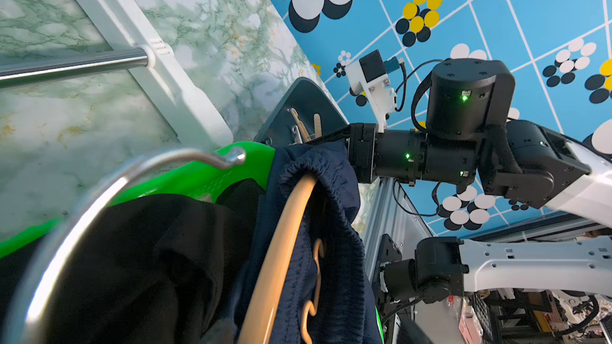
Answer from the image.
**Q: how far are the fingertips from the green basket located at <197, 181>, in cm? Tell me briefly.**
I estimate 14.7 cm.

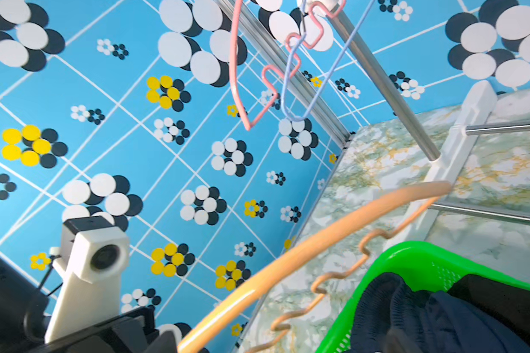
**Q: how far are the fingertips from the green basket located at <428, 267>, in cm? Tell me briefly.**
I estimate 36.7 cm.

